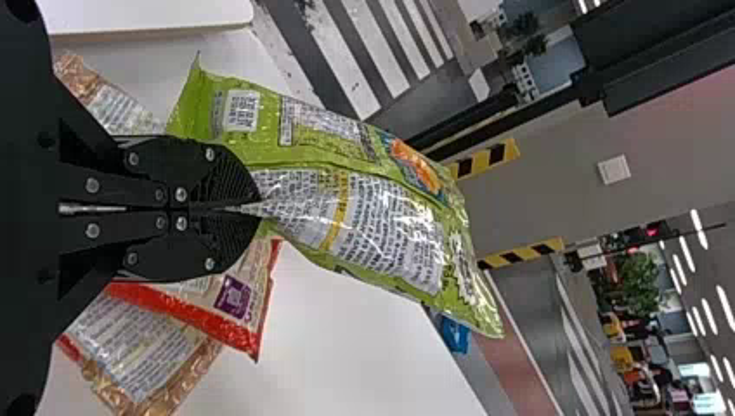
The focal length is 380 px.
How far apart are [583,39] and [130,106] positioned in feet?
4.270

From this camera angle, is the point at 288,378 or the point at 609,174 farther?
the point at 609,174

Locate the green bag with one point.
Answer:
(347, 208)

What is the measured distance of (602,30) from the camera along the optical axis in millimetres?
1146

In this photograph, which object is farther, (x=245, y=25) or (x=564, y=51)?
(x=564, y=51)

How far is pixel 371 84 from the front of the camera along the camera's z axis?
2742 mm

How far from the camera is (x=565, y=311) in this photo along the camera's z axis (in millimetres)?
6158

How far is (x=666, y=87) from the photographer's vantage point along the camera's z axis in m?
1.156

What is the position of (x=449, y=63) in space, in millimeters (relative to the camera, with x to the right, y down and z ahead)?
(1098, -2062, 5402)

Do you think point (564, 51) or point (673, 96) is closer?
point (673, 96)

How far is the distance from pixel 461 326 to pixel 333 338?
6.870 feet

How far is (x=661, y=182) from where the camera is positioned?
72.25 inches

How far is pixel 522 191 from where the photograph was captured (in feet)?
6.850

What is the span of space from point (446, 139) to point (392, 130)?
2.343 feet

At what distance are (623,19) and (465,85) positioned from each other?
484.2cm

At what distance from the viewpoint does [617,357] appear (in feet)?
27.868

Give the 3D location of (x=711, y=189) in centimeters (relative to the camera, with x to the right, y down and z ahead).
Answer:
(160.7, -7.9, 177.4)

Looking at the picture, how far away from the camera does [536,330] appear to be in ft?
13.879
